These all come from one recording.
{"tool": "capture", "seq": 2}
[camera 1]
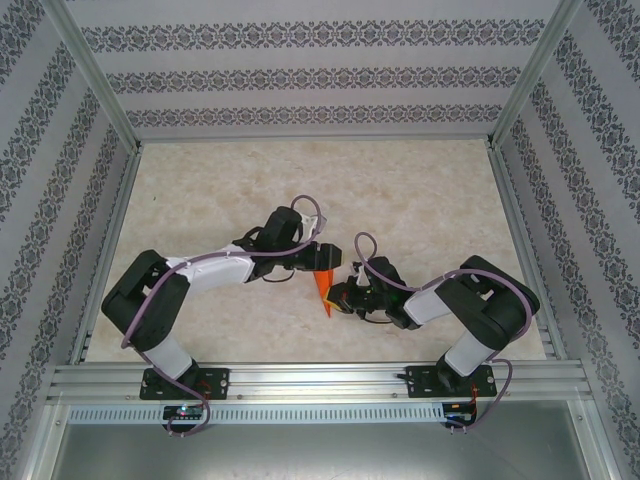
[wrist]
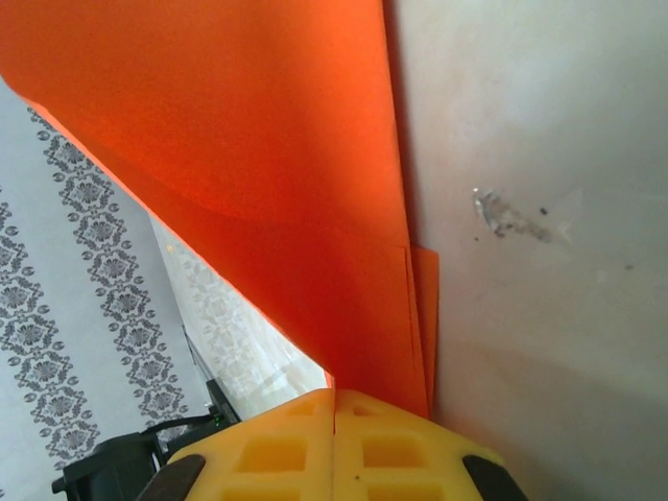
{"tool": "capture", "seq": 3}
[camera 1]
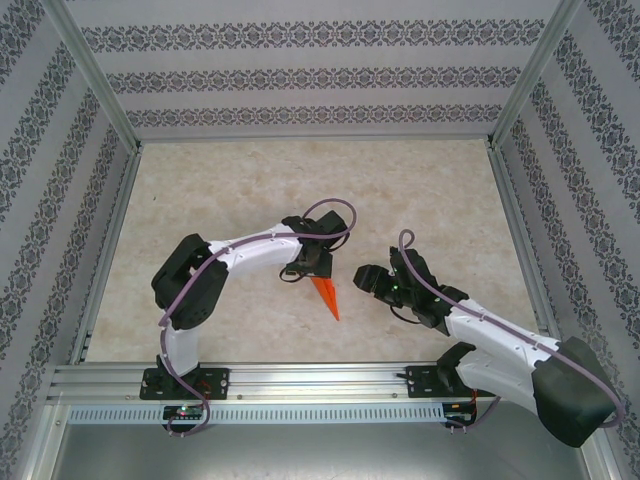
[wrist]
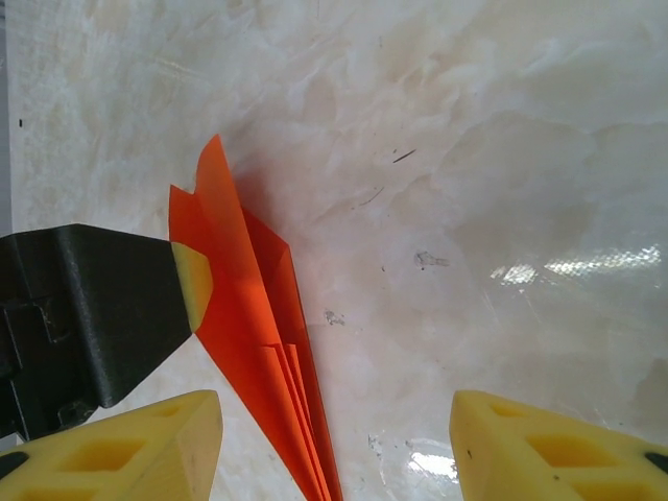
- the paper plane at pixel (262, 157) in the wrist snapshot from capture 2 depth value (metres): 0.08
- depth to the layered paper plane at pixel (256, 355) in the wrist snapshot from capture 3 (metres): 0.19
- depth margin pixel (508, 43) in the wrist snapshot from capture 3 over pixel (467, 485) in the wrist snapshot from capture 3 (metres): 0.05
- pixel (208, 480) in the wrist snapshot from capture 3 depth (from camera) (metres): 0.09
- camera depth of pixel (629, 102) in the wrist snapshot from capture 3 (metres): 0.11
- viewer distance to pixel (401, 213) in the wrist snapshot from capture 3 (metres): 0.16
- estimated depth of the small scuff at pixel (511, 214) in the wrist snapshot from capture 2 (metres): 0.05
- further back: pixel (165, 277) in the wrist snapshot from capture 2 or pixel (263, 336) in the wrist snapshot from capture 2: pixel (165, 277) in the wrist snapshot from capture 2
